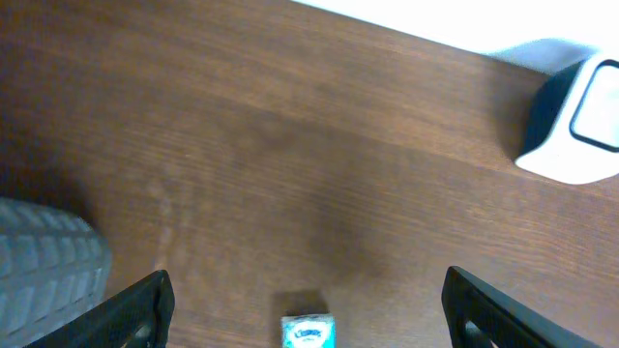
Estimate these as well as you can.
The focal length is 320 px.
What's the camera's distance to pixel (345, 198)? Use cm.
36.3 cm from the camera.
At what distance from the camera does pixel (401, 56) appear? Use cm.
I'd estimate 39.9 cm.
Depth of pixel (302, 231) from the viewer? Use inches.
Its depth is about 13.9 in.
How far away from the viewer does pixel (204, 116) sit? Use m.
Estimated at 0.363 m.
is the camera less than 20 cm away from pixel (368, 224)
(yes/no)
no
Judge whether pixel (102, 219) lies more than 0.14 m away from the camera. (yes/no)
yes
